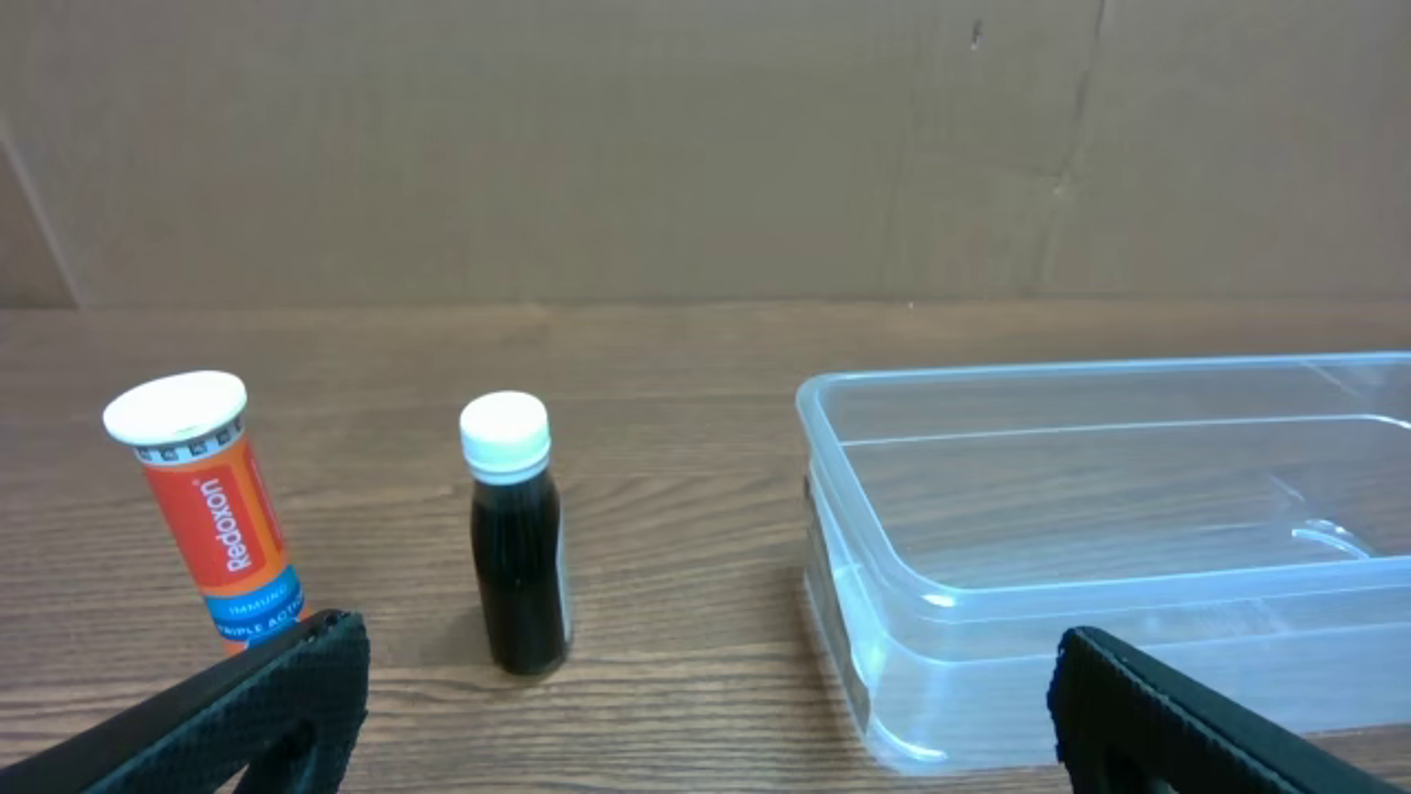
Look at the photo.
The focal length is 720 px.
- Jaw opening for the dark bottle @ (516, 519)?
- 1.2 inches
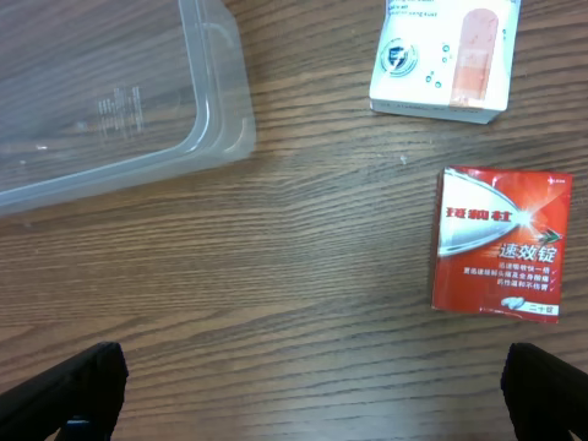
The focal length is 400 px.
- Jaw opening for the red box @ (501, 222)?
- 2.8 inches
